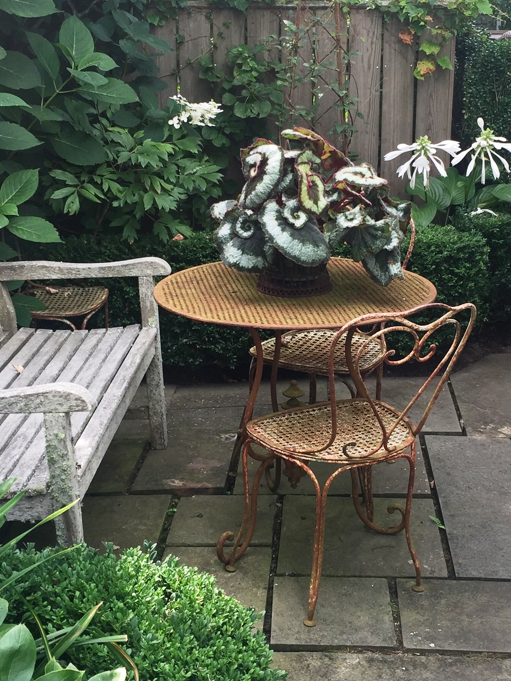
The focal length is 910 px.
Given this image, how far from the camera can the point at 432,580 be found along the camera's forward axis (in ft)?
8.91

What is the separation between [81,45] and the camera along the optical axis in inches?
143

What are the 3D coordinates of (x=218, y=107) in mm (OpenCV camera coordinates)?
(-177, -1125, 4388)

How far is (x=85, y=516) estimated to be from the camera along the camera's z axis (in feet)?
10.2

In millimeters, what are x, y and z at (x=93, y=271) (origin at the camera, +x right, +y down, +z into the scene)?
(-604, -259, 3426)

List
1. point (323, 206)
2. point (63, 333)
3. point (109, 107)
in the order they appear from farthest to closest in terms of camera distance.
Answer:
point (109, 107), point (63, 333), point (323, 206)

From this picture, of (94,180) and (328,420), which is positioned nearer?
(328,420)

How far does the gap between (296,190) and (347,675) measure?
1.35m

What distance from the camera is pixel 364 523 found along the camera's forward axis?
300 cm

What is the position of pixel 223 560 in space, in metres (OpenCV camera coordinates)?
(-0.10, 0.68, 2.82)

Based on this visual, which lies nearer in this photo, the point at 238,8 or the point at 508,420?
the point at 508,420

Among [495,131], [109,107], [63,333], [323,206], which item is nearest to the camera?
[323,206]

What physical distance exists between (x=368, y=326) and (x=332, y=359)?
1.28m

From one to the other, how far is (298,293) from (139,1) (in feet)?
6.84

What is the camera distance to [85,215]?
4392mm

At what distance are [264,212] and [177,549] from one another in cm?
110

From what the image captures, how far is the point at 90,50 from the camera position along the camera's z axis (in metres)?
3.65

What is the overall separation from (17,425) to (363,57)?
2908mm

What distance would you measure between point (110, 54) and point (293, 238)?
226 centimetres

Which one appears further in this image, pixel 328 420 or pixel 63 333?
pixel 63 333

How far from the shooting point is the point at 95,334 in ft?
11.4

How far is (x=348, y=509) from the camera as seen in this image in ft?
10.2

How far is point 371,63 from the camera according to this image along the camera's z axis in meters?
4.68
